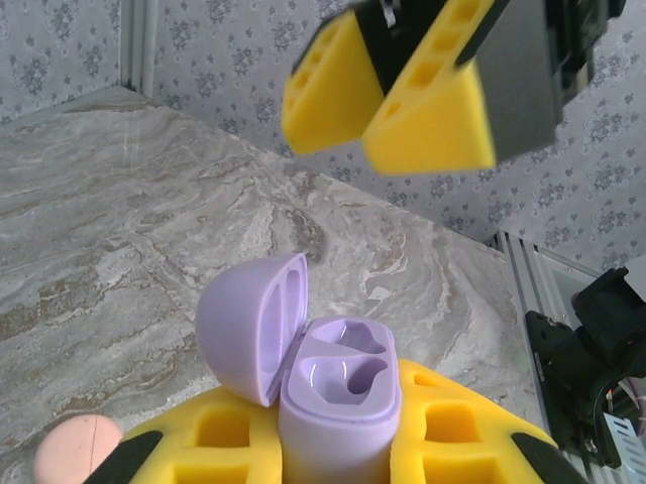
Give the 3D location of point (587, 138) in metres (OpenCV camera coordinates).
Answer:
(0.411, -0.164, 0.619)

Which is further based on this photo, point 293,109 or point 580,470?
point 580,470

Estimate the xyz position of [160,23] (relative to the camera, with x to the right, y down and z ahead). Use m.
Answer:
(-0.287, -0.377, 0.674)

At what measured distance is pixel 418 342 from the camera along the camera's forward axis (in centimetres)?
44.7

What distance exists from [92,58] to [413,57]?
0.68 m

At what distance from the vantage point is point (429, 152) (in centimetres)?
12.4

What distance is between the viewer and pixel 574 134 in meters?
0.62

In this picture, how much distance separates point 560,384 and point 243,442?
503 millimetres

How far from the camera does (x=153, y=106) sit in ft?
2.14

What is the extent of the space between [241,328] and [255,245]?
1.392 ft

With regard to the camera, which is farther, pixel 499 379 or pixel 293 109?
pixel 499 379

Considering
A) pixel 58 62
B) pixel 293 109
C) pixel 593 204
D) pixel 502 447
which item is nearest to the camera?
pixel 502 447

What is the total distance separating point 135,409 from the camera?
29.5cm

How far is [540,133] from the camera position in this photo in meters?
0.14

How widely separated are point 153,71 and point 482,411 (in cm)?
81.8

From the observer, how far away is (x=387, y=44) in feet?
0.60

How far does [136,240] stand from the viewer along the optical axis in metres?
0.42

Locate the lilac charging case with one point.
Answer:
(336, 401)
